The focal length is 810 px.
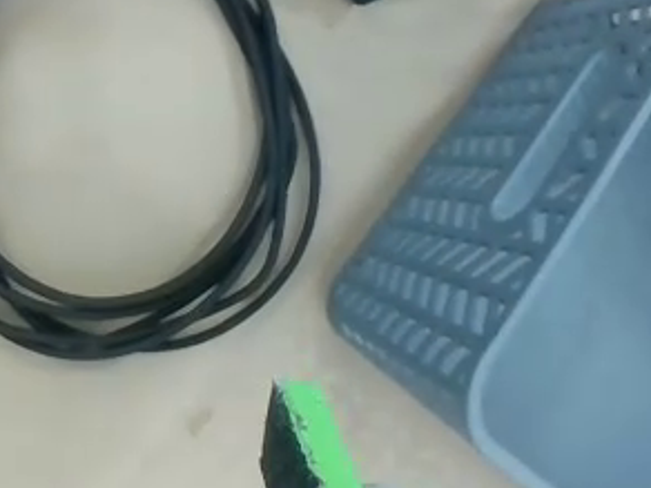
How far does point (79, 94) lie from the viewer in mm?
270

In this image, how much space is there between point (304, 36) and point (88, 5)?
0.279 feet

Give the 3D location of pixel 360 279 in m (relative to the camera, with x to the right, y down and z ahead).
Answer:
(0.012, 0.013, 0.290)

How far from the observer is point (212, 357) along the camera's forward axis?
0.314 metres

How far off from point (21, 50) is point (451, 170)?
15.5 centimetres

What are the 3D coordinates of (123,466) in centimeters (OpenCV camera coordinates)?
(-7.8, 8.8, 30.5)

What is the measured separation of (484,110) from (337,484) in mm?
204

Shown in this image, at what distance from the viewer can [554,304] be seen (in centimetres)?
32.1

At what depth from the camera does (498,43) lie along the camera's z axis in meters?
0.304

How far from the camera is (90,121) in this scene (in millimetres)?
273

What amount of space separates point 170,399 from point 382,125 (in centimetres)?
13.4

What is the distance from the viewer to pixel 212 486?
0.322 metres

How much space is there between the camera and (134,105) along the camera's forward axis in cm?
27.7

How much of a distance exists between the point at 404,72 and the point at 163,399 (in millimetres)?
157

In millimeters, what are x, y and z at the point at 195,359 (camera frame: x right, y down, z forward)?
(-50, 46, 312)

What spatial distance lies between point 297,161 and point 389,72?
0.162ft

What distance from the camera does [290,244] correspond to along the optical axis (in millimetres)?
304

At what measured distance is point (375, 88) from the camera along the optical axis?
0.307 metres
